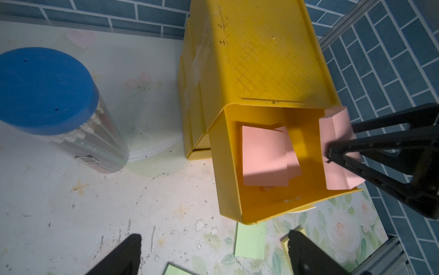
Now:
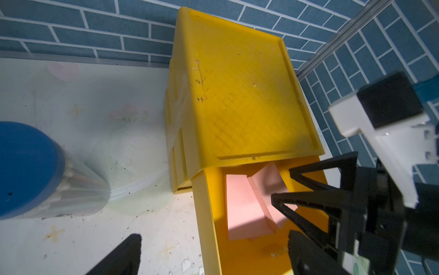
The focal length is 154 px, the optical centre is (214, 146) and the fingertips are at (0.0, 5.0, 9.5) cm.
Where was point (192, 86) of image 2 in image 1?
[214, 30]
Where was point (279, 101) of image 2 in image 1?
[297, 56]
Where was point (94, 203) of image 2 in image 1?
[116, 158]
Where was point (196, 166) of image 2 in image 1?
[218, 106]
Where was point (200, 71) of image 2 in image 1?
[221, 16]
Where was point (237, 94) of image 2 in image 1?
[257, 44]
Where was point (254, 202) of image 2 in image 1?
[268, 155]
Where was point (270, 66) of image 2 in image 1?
[289, 22]
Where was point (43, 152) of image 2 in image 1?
[81, 80]
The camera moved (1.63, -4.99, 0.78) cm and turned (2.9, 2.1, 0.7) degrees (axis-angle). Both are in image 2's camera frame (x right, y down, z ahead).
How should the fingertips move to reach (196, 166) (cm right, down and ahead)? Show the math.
Match in image 1: (218, 106)
Lens distortion: small, but non-square pixels can throw off triangulation
Depth by eye ≈ 16.2 cm
Right of the camera ≈ -1.9 cm
Down from the camera ≈ 1.9 cm
Offset = (right, down, depth) - fingertips = (-1.9, 1.9, 16.2) - (0.0, 5.0, 9.5) = (-1.9, -3.1, 6.7) cm
Between the fingers? no
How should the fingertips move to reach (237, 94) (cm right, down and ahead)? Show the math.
Match in image 1: (257, 44)
Lens distortion: small, but non-square pixels can throw off triangulation
Depth by eye ≈ 19.6 cm
Right of the camera ≈ 2.9 cm
Down from the camera ≈ -6.3 cm
Offset = (right, down, depth) - fingertips = (2.9, -6.3, 19.6) - (0.0, 5.0, 9.5) = (2.9, -11.3, 10.1) cm
Between the fingers? no
